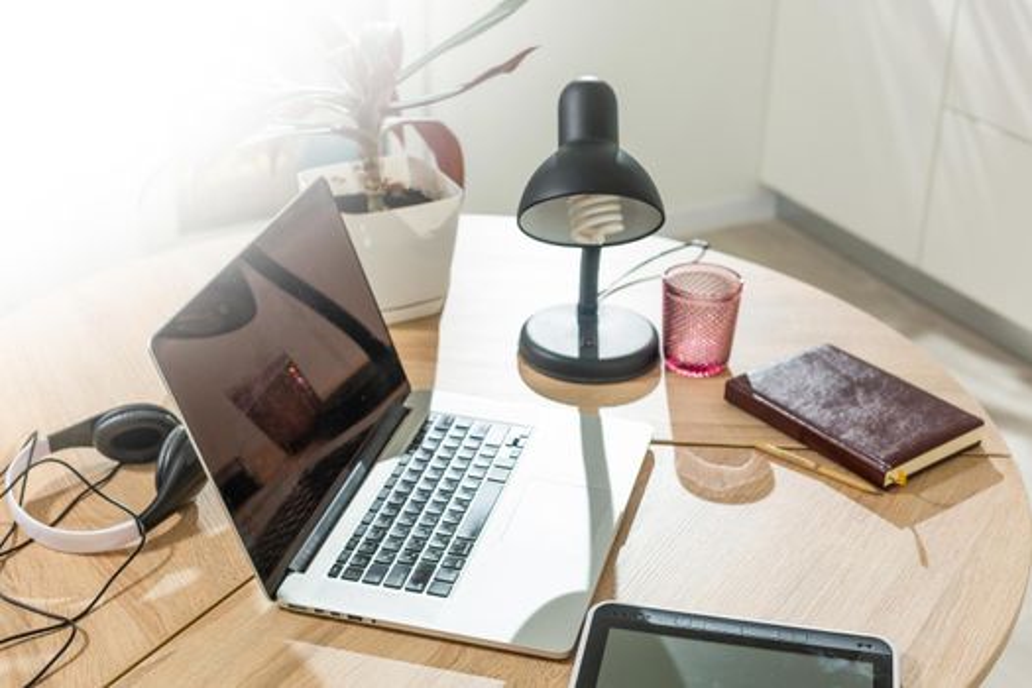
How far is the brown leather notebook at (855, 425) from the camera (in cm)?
121.5
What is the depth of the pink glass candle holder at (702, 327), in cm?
131.2
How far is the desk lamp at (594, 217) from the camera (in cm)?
125.2
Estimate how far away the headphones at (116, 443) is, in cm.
114.6
